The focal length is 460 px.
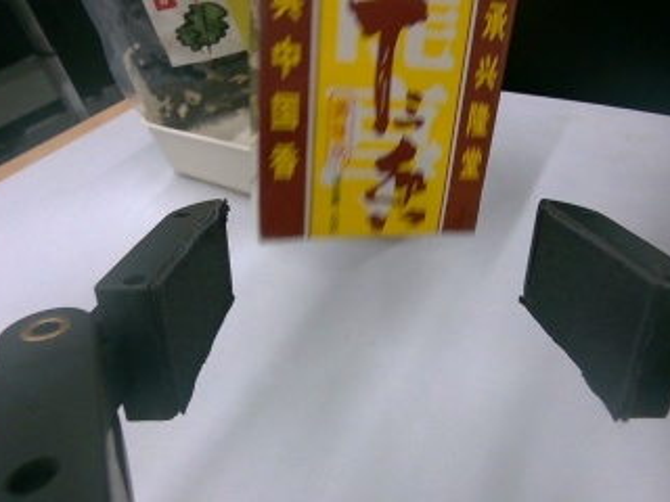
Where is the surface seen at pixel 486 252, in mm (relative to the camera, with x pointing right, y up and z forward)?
(90, -1, 267)

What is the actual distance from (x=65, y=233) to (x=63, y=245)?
0.015 metres

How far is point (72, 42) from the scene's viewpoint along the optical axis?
5.474ft

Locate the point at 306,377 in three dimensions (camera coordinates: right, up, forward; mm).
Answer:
(-13, -61, 221)

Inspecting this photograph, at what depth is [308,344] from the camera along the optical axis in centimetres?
23.6

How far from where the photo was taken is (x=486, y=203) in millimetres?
300

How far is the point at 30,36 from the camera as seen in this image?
1.493 metres

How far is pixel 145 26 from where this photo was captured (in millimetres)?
295

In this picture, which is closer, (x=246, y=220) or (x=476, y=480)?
(x=476, y=480)

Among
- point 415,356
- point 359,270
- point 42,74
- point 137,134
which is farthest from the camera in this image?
point 42,74

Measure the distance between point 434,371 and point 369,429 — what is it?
4.2 cm

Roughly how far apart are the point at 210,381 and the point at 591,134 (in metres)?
0.326

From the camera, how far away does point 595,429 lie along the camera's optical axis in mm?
186

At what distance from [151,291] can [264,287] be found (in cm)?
19.8

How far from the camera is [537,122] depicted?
0.367 m

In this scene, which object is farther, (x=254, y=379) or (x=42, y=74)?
(x=42, y=74)

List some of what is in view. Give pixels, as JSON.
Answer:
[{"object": "packet", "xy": [377, 116]}]

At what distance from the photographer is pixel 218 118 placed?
34.2 cm
